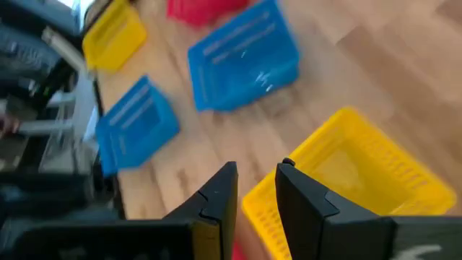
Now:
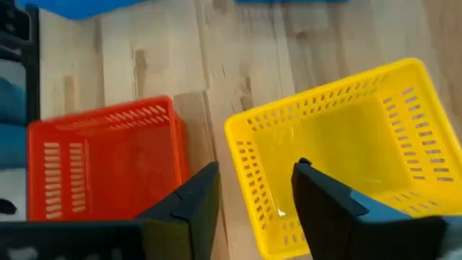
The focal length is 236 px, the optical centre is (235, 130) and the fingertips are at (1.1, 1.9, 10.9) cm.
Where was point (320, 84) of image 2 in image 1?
[303, 140]
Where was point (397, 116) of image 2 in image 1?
[368, 146]
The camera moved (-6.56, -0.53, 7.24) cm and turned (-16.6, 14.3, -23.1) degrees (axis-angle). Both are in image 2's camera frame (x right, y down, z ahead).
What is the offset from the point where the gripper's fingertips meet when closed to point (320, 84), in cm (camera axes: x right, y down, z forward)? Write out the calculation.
Match in image 1: (303, 140)
Lens distortion: small
Corrected for the turn = (303, 140) rotated by (16.6, -14.3, 23.1) degrees = (249, 87)
Parallax in x = 249 − 320 = -71 px
Pixels from centre = 249 − 235 = 14 px
Depth = (focal length × move right − pixels from centre × move ahead) / parallax = (236 × (-6.56) − 14 × 7.24) / (-71) = (-1548.16 − 101.36) / (-71) = -1649.52 / (-71) = 23.2 cm
Right of the camera = (x − centre x) × depth / focal length = (320 − 235) × 23.2 / 236 = 8.4 cm
Down from the camera = (y − centre y) × depth / focal length = (84 − 130) × 23.2 / 236 = -4.5 cm
Offset = (right, down, depth) − fingertips = (8.4, -4.5, 23.2) − (1.1, 1.9, 10.9) = (7.3, -6.4, 12.3) cm
Between the fingers? no
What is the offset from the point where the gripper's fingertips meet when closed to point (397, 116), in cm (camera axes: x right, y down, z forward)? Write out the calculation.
Match in image 1: (368, 146)
Lens distortion: small
Corrected for the turn = (368, 146) rotated by (16.6, -14.3, 23.1) degrees = (297, 115)
Parallax in x = 297 − 397 = -100 px
Pixels from centre = 297 − 235 = 62 px
Depth = (focal length × move right − pixels from centre × move ahead) / parallax = (236 × (-6.56) − 62 × 7.24) / (-100) = (-1548.16 − 448.88) / (-100) = -1997.04 / (-100) = 20.0 cm
Right of the camera ≈ 13.9 cm
Down from the camera ≈ -1.2 cm
Offset = (right, down, depth) − fingertips = (13.9, -1.2, 20.0) − (1.1, 1.9, 10.9) = (12.8, -3.1, 9.1) cm
Between the fingers? no
